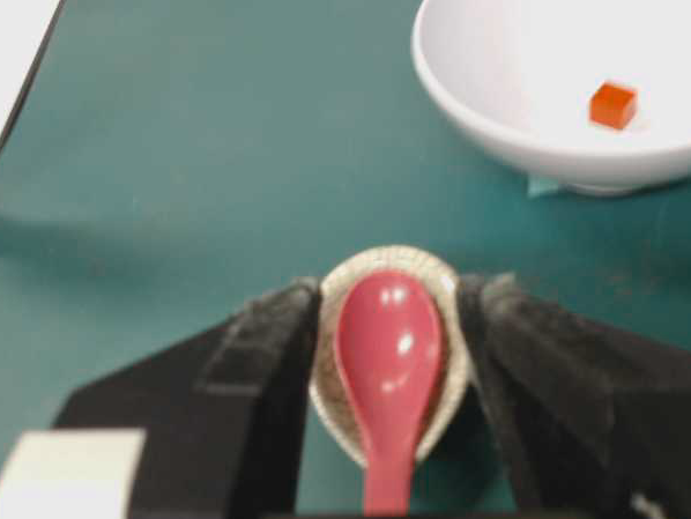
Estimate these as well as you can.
<question>What is the distance between the spot at x=689, y=194 and the spot at x=75, y=89, measured point to point in centimeters? Reply in plain English.</question>
<answer>Roughly 34.6 centimetres.</answer>
<question>Give me the range from the camera to the spot at x=667, y=121. (Unit: centimeters) Reply in plain English.</question>
<answer>Somewhere near 31.8 centimetres.</answer>
<question>If I drew a straight line from the spot at x=593, y=213 to the spot at x=440, y=135, how long would it be in centimeters? Reply in plain English.</question>
<answer>That's roughly 8.5 centimetres.</answer>
<question>is the spot at x=75, y=89 behind the spot at x=593, y=213 depth-wise</question>
<answer>yes</answer>
<question>From where this photo was taken, how far away is the spot at x=374, y=160 in centimeters? Reply in plain English.</question>
<answer>36.2 centimetres, roughly.</answer>
<question>Say how far the spot at x=592, y=268 is from the spot at x=374, y=160. (Unit: centimeters) Reply in plain English.</question>
<answer>Straight line: 11.7 centimetres.</answer>
<question>Need to know the nearer one: the spot at x=440, y=135 or the spot at x=689, y=194. Reply in plain English.</question>
<answer>The spot at x=689, y=194, I think.</answer>
